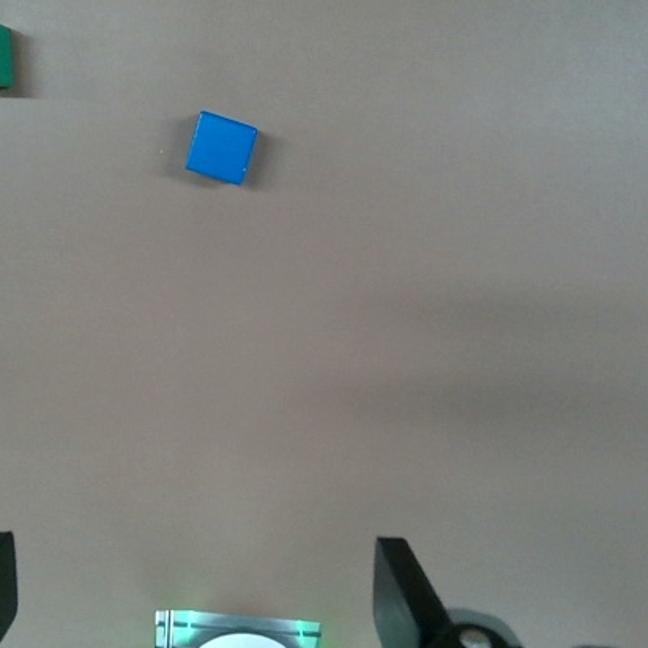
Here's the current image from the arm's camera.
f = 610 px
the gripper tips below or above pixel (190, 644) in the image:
above
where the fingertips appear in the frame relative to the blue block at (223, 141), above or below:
below
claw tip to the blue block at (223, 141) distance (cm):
40
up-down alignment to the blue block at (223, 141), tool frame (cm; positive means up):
17
